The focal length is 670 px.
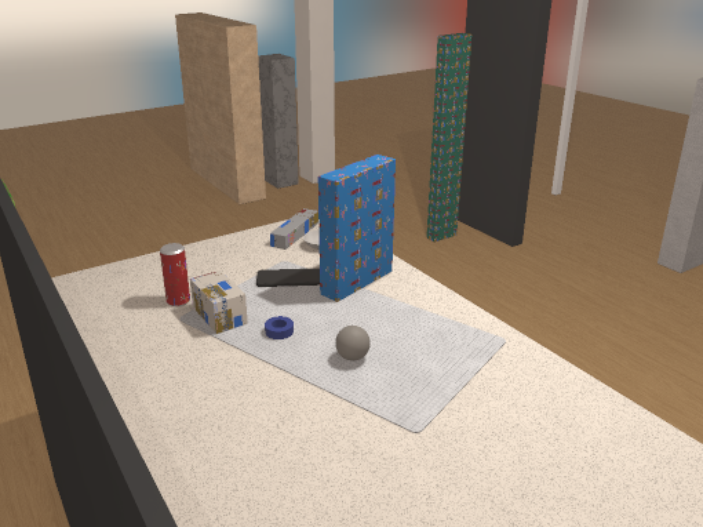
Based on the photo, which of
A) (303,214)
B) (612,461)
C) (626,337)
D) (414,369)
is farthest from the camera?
(626,337)

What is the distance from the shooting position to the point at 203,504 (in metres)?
0.967

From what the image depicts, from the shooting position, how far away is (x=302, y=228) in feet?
5.857

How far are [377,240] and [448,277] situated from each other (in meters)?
1.401

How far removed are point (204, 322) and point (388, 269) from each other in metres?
0.455

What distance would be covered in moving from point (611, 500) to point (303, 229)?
104.3 cm

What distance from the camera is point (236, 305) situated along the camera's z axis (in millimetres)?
1360

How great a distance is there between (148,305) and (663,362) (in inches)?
69.53

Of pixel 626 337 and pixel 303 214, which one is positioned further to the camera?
pixel 626 337

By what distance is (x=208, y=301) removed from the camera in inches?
53.06

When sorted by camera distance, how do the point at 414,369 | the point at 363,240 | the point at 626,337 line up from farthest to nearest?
1. the point at 626,337
2. the point at 363,240
3. the point at 414,369

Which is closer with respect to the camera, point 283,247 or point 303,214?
point 283,247

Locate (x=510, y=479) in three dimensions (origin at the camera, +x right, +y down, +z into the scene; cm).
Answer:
(23.7, 32.2, 102.0)

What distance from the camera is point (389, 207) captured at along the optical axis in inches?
59.84

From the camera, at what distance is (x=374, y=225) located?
4.907 ft

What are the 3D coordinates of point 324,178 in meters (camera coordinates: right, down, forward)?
(-0.056, -0.175, 1.369)

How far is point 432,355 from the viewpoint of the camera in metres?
1.300

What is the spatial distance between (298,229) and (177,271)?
430 millimetres

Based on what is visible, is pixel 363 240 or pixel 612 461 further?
pixel 363 240

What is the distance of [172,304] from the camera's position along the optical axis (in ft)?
4.771

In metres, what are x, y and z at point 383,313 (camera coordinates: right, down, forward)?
(0.069, 0.107, 1.436)

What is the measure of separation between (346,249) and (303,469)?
1.782 ft

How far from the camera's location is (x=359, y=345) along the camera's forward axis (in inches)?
49.00
